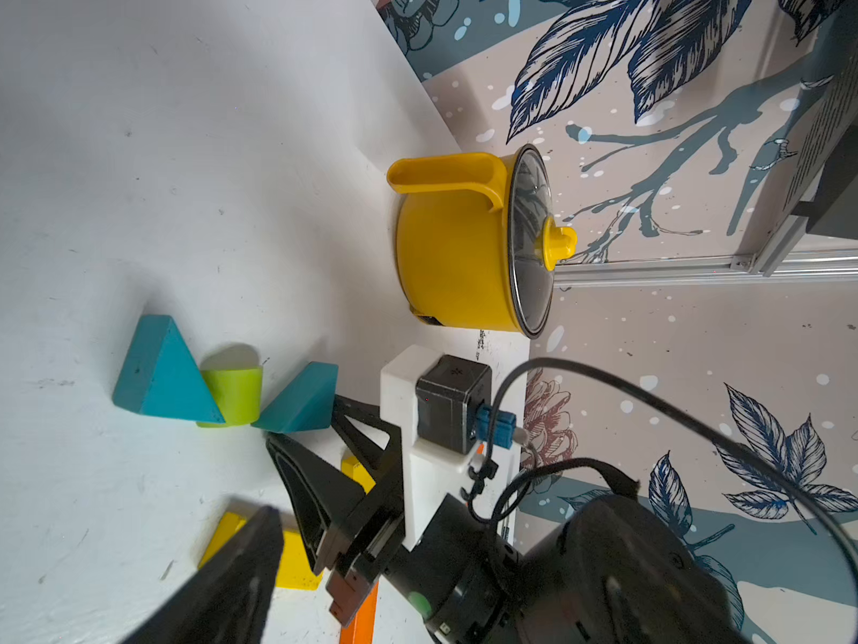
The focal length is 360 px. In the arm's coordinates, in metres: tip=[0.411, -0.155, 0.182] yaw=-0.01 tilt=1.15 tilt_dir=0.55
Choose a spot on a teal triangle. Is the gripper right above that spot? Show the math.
Teal triangle: at (159, 387)
Going straight down, the gripper lands at: (126, 434)
Error right in the picture ≈ 0.000 m
Error up in the picture ≈ 0.023 m
Picture right, in the arm's axes = (cos(yaw), sin(yaw)) = (cos(-0.01), sin(-0.01)) = (1.000, -0.010)
Picture up, in the arm's axes = (-sin(yaw), cos(yaw)) = (0.010, 1.000)
Move = error right * picture right + error up * picture up = 0.000 * (1.000, -0.010) + 0.023 * (0.010, 1.000) = (0.000, 0.023) m
New position = tip + move = (0.411, -0.155) + (0.000, 0.023) = (0.411, -0.132) m
Length of the move = sqrt(0.000^2 + 0.023^2) = 0.023 m
Lined up (within 0.02 m)? 0.023 >= 0.02, so no
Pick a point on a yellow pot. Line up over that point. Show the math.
Yellow pot: at (481, 240)
Going straight down, the gripper lands at: (126, 434)
Error right in the picture ≈ 0.198 m
Error up in the picture ≈ 0.116 m
Picture right, in the arm's axes = (cos(yaw), sin(yaw)) = (cos(-0.01), sin(-0.01)) = (1.000, -0.010)
Picture up, in the arm's axes = (-sin(yaw), cos(yaw)) = (0.010, 1.000)
Move = error right * picture right + error up * picture up = 0.198 * (1.000, -0.010) + 0.116 * (0.010, 1.000) = (0.199, 0.114) m
New position = tip + move = (0.411, -0.155) + (0.199, 0.114) = (0.610, -0.041) m
Length of the move = sqrt(0.199^2 + 0.114^2) = 0.229 m
Lined up to begin with (within 0.02 m)? 0.229 >= 0.02, so no
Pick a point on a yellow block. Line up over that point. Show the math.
Yellow block: at (295, 575)
Going straight down, the gripper lands at: (126, 434)
Error right in the picture ≈ 0.089 m
Error up in the picture ≈ -0.107 m
Picture right, in the arm's axes = (cos(yaw), sin(yaw)) = (cos(-0.01), sin(-0.01)) = (1.000, -0.010)
Picture up, in the arm's axes = (-sin(yaw), cos(yaw)) = (0.010, 1.000)
Move = error right * picture right + error up * picture up = 0.089 * (1.000, -0.010) + (-0.107) * (0.010, 1.000) = (0.088, -0.108) m
New position = tip + move = (0.411, -0.155) + (0.088, -0.108) = (0.499, -0.263) m
Length of the move = sqrt(0.088^2 + (-0.108)^2) = 0.139 m
Lined up to begin with (within 0.02 m)? 0.139 >= 0.02, so no
